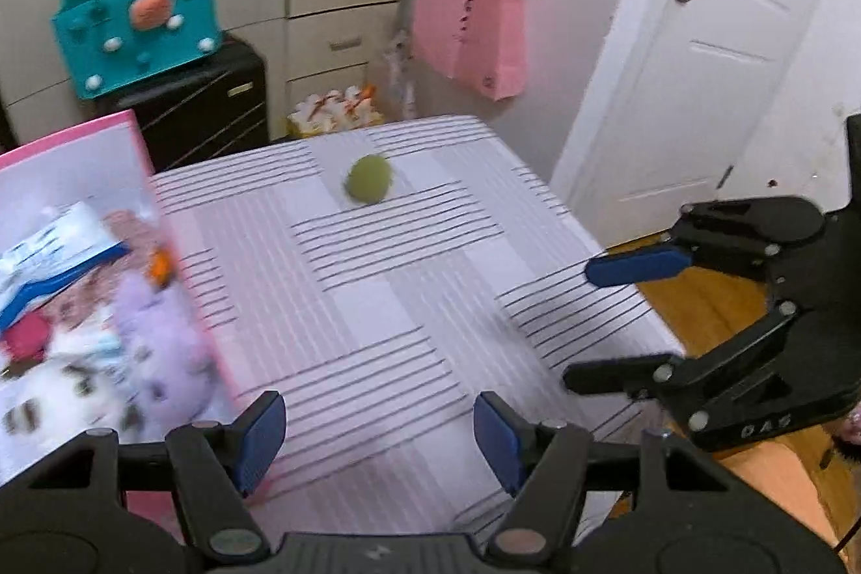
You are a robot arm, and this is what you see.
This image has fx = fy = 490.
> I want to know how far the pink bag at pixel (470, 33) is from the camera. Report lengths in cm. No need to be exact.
94 cm.
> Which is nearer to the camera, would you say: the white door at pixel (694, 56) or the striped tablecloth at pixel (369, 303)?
The striped tablecloth.
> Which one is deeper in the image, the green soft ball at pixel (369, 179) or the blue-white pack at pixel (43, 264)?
The green soft ball.
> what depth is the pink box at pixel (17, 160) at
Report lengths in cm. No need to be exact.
30 cm.
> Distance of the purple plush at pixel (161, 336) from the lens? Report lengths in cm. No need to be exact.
25 cm.
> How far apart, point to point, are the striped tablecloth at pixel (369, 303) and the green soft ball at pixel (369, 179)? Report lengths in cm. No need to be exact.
12 cm.
